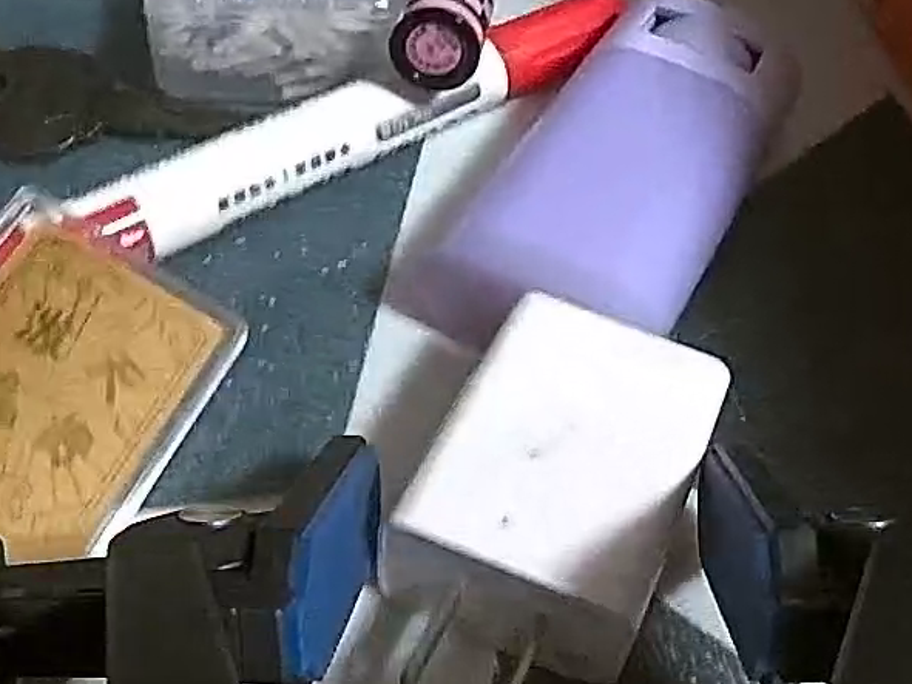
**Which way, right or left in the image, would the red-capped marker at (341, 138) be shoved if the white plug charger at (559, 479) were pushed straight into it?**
left

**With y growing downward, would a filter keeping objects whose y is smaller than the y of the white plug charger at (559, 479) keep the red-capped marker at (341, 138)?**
yes

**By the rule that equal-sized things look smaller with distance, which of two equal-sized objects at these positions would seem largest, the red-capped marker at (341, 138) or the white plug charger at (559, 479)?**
the white plug charger

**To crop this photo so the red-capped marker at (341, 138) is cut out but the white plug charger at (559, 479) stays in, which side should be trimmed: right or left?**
left

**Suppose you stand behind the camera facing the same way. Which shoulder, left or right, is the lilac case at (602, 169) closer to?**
right

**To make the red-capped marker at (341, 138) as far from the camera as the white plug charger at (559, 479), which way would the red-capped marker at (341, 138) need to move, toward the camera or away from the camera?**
toward the camera

